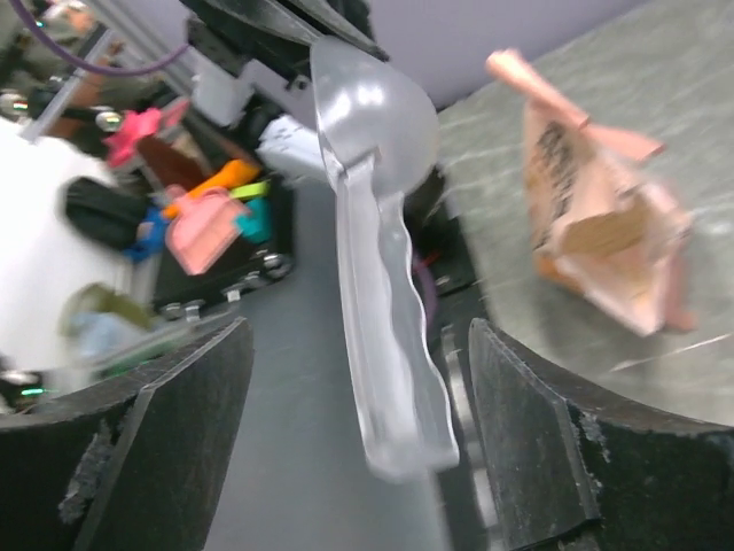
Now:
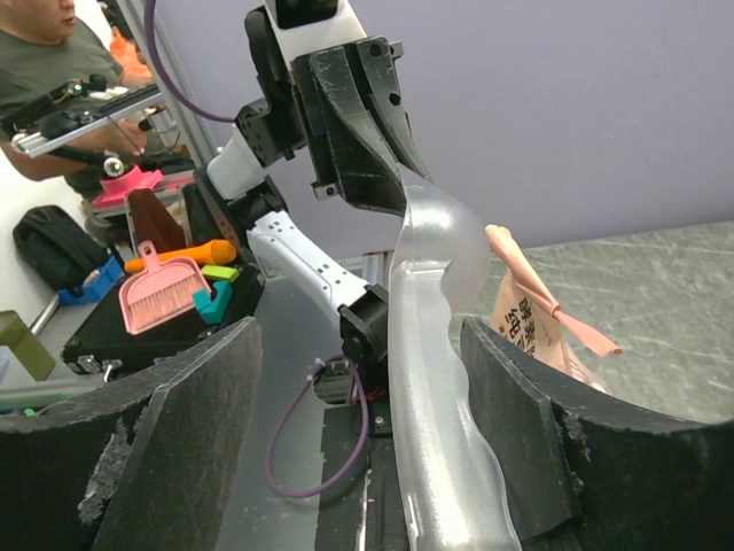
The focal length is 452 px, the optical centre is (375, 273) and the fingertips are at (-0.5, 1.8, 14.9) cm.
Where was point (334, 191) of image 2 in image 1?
[306, 82]
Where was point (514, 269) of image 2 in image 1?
[529, 93]
